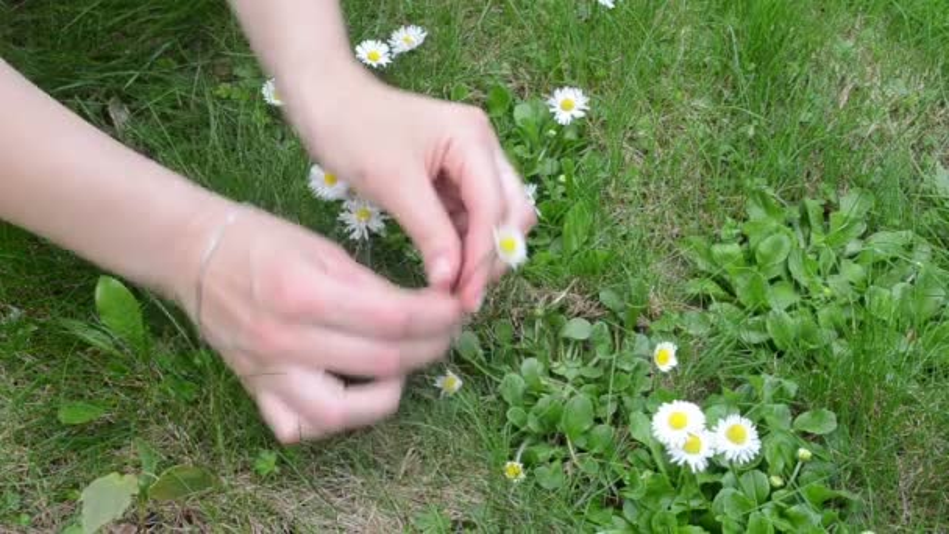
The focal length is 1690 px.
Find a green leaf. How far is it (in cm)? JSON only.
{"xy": [120, 313], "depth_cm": 91.0}
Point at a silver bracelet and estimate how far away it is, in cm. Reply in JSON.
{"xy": [206, 261], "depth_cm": 74.4}
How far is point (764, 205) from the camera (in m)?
1.036
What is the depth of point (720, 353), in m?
0.952
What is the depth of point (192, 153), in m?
1.040
